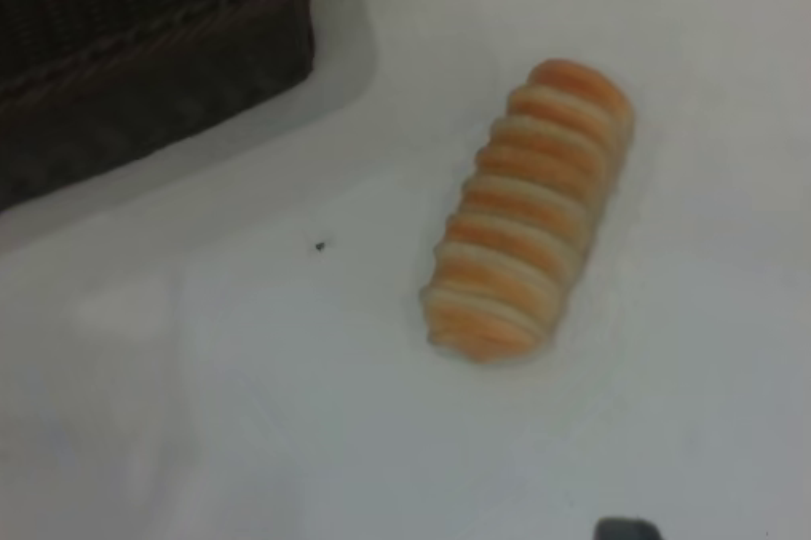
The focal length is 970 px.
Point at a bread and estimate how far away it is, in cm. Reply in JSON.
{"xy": [526, 211], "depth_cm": 42.6}
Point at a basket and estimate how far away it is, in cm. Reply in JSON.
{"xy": [112, 83], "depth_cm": 42.9}
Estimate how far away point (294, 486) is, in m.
0.448
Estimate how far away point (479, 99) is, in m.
0.494
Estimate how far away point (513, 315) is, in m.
0.418
